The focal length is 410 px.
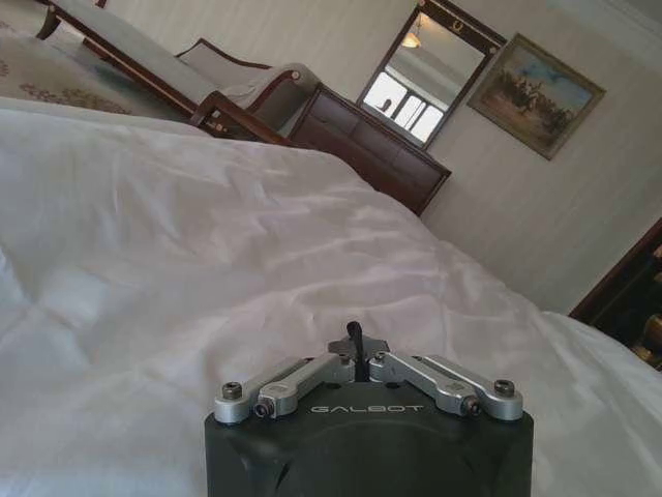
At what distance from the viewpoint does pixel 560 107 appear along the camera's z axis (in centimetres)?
309.7

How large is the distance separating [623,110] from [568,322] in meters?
2.433

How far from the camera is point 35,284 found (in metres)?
0.215

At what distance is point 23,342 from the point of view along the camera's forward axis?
19.2 cm

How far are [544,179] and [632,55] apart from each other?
3.362 feet

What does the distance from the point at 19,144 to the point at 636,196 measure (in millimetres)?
3886

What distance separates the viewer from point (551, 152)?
317.8 centimetres

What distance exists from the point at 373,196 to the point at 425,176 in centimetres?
178.8

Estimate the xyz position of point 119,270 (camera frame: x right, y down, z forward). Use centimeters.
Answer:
(-14.0, 1.1, 26.6)

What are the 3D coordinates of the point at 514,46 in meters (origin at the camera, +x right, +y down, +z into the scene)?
(1.370, -1.569, 3.052)

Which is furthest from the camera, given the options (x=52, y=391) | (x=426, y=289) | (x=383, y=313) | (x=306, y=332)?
(x=426, y=289)

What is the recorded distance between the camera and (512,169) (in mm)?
3258

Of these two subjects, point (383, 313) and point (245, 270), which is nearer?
point (245, 270)

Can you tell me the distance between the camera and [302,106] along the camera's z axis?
10.183 ft

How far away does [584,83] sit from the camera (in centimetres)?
303.3

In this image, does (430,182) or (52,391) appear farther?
(430,182)

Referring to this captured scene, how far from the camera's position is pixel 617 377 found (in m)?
1.158

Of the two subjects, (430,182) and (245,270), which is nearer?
(245,270)

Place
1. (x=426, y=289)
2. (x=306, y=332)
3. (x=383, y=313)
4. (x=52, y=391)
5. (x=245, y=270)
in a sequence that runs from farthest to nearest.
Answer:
(x=426, y=289), (x=383, y=313), (x=245, y=270), (x=306, y=332), (x=52, y=391)

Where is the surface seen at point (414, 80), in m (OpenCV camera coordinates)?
(0.644, -1.375, 3.213)

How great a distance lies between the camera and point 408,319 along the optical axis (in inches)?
20.02

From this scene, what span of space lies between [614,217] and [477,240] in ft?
3.472

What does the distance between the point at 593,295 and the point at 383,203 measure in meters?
2.834
